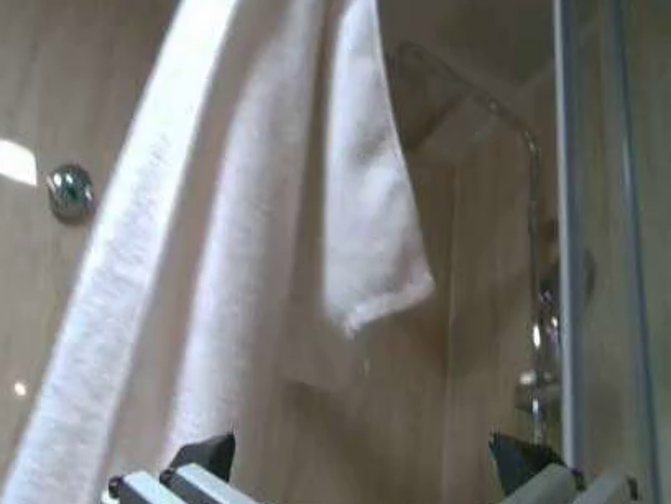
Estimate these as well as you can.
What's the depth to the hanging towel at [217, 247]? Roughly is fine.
46 cm.
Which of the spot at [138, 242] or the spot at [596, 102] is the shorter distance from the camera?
The spot at [138, 242].
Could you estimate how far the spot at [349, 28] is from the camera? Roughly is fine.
59 cm.
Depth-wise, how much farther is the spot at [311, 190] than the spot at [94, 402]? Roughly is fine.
15 cm.
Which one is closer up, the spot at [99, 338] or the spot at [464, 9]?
The spot at [99, 338].
